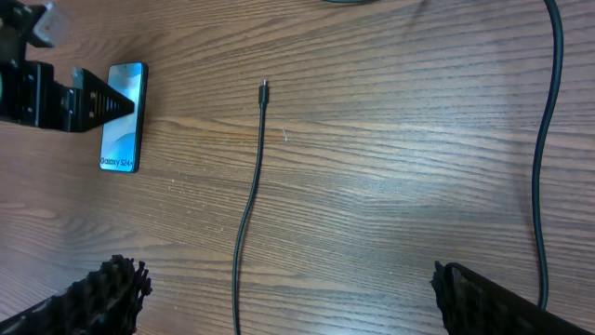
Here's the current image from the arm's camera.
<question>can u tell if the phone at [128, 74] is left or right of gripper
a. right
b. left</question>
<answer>b</answer>
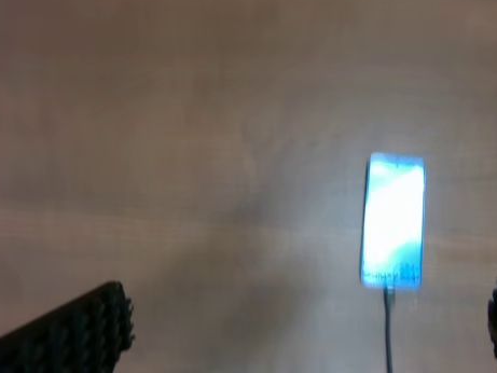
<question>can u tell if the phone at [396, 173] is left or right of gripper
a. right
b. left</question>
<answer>a</answer>
